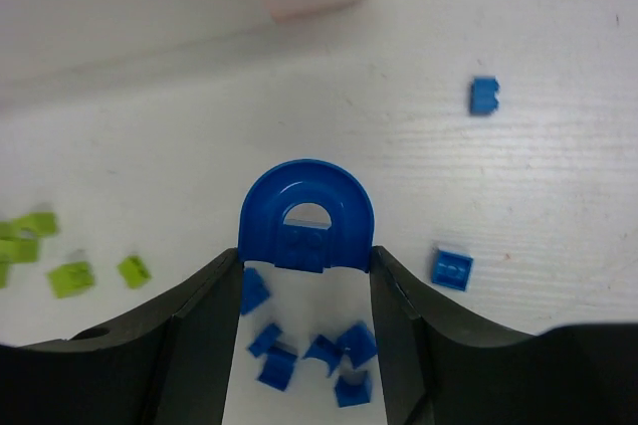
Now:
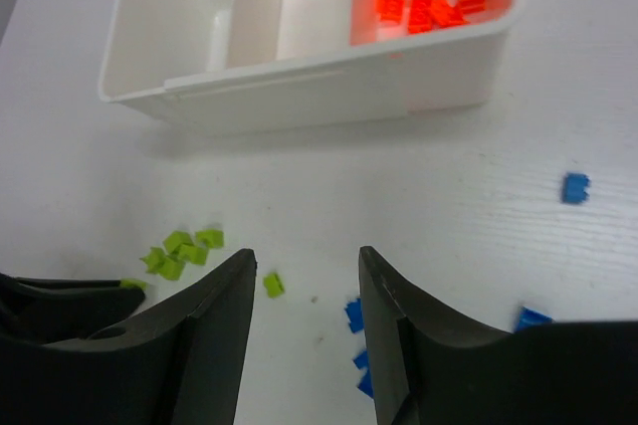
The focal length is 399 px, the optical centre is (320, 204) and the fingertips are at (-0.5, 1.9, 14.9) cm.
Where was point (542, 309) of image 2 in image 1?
[460, 248]
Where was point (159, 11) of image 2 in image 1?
out of view
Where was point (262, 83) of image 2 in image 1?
out of view
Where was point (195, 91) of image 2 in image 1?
out of view
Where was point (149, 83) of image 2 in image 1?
out of view
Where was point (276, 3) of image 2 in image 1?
out of view
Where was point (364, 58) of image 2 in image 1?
out of view
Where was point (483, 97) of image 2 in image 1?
out of view
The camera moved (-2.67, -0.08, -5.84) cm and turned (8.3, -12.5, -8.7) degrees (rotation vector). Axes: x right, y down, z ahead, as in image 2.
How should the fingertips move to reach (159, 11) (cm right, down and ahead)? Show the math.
In image 1: out of view, so can't triangulate
Depth by eye ≈ 31.3 cm
Right of the camera ≈ -12.8 cm
Down from the camera ≈ -15.4 cm
Offset = (right, down, depth) − fingertips = (-12.8, -15.4, 31.3) − (-0.5, 1.9, 14.9) = (-12.3, -17.3, 16.4) cm
Would closing now pinch that exact spot? no
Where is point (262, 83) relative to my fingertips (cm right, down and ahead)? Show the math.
In image 1: out of view, so can't triangulate
Depth by eye ≈ 22.5 cm
Right of the camera = (x − centre x) × depth / focal length = (262 − 320) × 22.5 / 399 = -3.3 cm
Down from the camera = (y − centre y) × depth / focal length = (83 − 204) × 22.5 / 399 = -6.8 cm
Offset = (right, down, depth) − fingertips = (-3.3, -6.8, 22.5) − (-0.5, 1.9, 14.9) = (-2.8, -8.7, 7.6) cm
Would closing now pinch that exact spot? no
